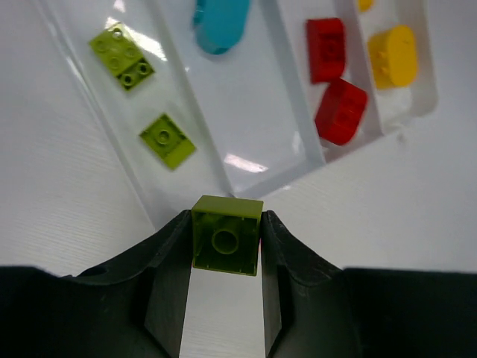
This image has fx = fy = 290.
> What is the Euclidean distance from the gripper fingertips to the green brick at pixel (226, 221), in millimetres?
approx. 17 millimetres
